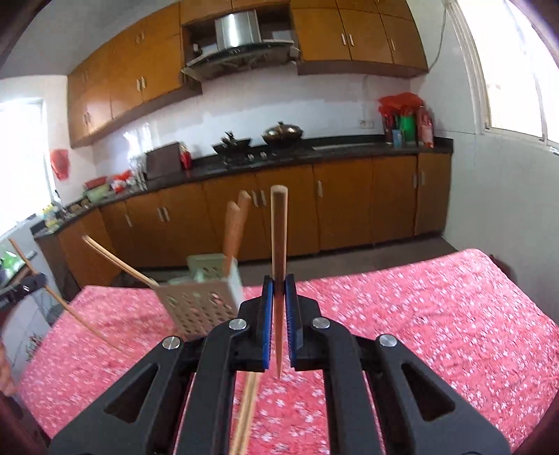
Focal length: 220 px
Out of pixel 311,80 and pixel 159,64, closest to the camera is pixel 159,64.
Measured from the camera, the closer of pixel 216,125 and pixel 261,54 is pixel 261,54.
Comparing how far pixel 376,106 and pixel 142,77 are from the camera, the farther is pixel 376,106.
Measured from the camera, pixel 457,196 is 1.29 m away.
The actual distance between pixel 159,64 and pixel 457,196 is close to 2.66 m.
